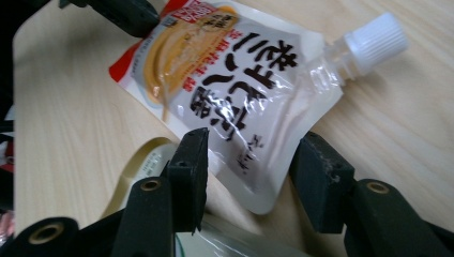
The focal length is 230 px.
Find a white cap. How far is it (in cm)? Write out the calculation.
Location: (377, 41)
Edge pixels: (366, 24), (384, 59)
Apparent size = √((384 − 366)² + (59 − 24)²) = 39 px
Real size ≈ 1.7 cm
Distance from the camera = focal length × real size / apparent size = 230 × 1.7 / 39 = 10.0 cm
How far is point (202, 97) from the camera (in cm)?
12.1
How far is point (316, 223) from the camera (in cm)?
7.2
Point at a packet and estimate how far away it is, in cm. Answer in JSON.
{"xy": [239, 75], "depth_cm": 11.6}
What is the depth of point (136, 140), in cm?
14.9
